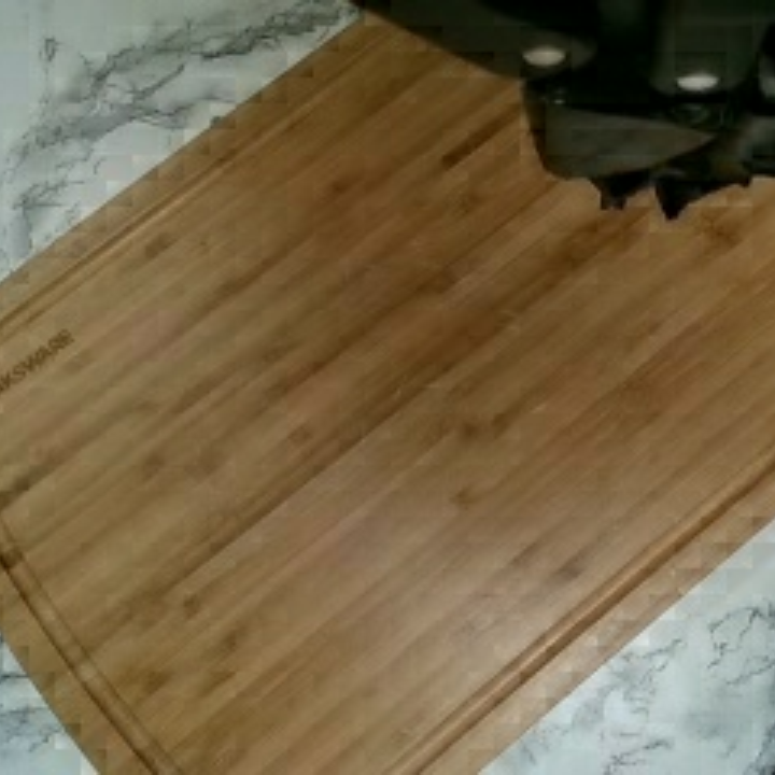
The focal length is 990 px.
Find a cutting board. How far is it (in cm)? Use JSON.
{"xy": [418, 437], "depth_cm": 42.9}
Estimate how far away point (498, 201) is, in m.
0.45
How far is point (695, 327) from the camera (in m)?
0.43
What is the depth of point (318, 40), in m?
0.49
